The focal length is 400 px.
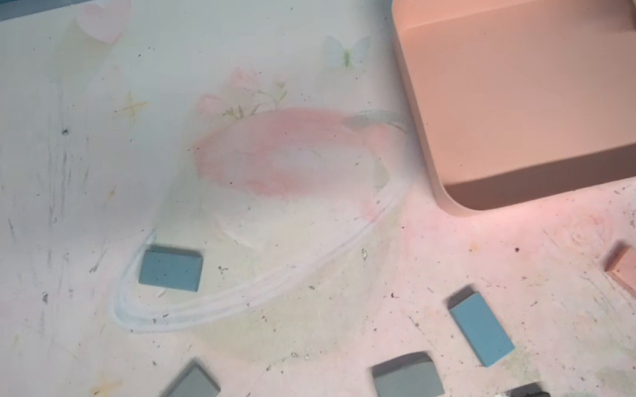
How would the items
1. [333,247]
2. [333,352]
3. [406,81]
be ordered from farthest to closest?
1. [406,81]
2. [333,247]
3. [333,352]

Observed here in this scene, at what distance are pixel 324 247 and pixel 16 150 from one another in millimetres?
279

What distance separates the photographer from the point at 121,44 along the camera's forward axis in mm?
375

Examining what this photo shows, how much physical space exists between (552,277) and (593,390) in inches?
2.99

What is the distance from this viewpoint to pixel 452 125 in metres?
0.34

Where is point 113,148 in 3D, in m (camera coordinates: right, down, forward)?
(-0.175, -0.040, 0.345)

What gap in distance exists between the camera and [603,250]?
30.5 centimetres

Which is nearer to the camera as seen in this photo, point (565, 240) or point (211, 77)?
point (565, 240)

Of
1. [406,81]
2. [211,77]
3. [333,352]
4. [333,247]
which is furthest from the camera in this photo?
[211,77]

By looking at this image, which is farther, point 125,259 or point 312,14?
point 312,14

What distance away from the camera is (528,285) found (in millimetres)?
300

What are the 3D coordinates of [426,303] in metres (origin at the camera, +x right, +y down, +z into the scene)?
(0.081, 0.075, 0.299)

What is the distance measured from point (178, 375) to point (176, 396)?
1.6 centimetres

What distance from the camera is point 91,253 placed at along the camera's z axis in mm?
321

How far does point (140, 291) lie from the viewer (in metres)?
0.31

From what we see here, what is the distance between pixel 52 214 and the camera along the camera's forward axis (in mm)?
331

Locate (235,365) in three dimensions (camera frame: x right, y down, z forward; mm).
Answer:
(-60, 116, 293)

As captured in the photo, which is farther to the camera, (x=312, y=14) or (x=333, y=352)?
(x=312, y=14)

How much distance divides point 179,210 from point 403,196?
18.1 cm

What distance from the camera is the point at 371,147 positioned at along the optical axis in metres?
0.33

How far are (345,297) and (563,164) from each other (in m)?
0.20

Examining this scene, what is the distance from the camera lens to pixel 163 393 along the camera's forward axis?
290 mm

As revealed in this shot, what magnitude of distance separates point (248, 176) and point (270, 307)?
10.1 centimetres
